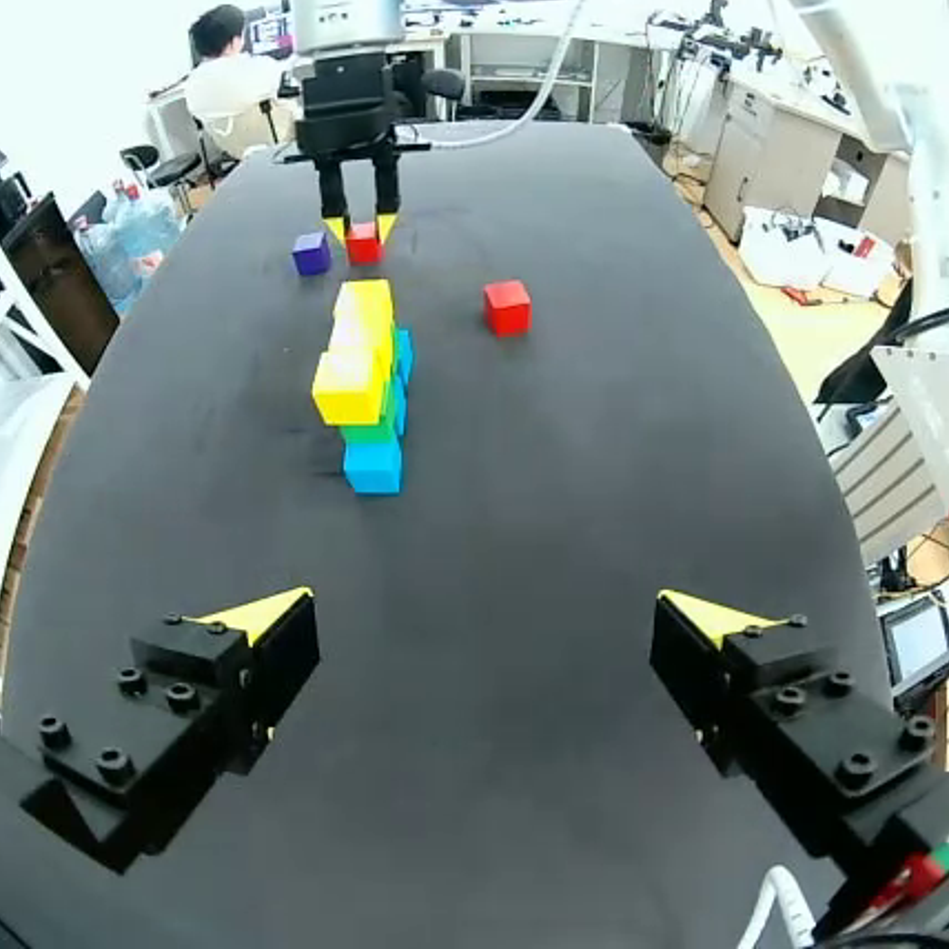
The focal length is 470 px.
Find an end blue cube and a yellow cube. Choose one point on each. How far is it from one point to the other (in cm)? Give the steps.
End blue cube: pixel (369, 462), depth: about 27.6 cm
Yellow cube: pixel (344, 382), depth: about 23.8 cm
Offset in the image plane: about 4.5 cm
Depth offset = 27.6 - 23.8 = 3.8 cm
Distance = sqrt(offset in the image plane^2 + depth offset^2) = sqrt(4.5^2 + 3.8^2) = 5.9 cm
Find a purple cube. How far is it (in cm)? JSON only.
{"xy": [311, 249], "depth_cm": 41.0}
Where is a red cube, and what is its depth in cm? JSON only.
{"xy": [508, 300], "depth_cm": 36.0}
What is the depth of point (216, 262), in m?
0.462
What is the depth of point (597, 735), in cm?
20.9
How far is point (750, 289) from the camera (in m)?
1.637
